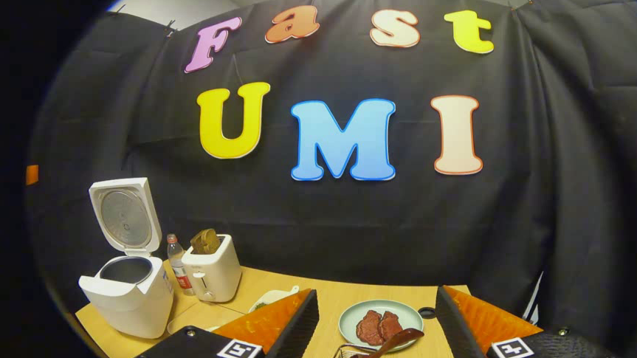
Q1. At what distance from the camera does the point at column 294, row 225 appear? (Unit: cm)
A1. 79.1

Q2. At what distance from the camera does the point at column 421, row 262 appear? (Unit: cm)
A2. 68.3

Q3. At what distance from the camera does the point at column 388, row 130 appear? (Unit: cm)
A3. 69.6

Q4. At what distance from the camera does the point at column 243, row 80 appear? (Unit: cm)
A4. 79.5

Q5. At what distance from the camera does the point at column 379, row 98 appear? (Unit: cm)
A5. 70.0

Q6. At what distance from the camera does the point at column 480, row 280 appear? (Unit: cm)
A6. 58.4

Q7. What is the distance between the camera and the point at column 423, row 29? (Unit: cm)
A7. 65.5

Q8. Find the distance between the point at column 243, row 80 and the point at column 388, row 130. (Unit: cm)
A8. 57.8

